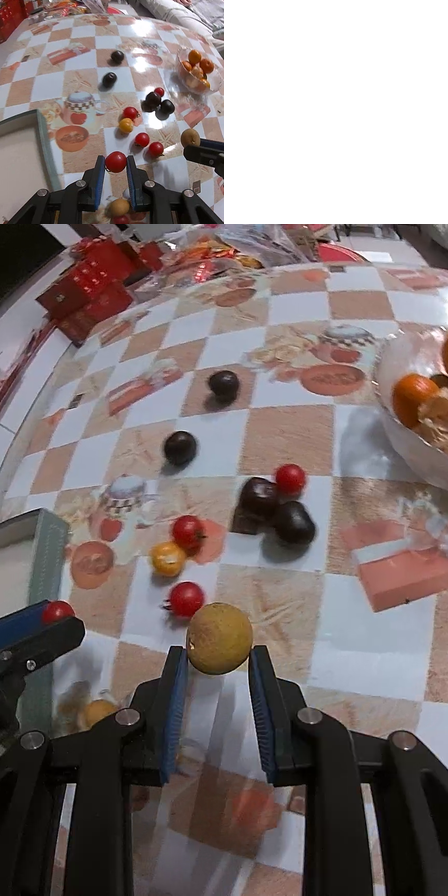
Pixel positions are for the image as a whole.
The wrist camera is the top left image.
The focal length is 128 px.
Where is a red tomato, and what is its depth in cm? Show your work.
Position in the image: (115, 162)
Edge pixels: (115, 151), (115, 173)
Size in the image = 173 − 151 = 22 px
Real size ≈ 2.1 cm
Distance from the camera = focal length × real size / size in the image = 128 × 2.1 / 22 = 12.2 cm
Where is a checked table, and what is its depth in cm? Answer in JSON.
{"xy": [81, 72], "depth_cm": 22.5}
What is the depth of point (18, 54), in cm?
22.9
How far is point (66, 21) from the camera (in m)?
0.282
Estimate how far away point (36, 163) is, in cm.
16.0
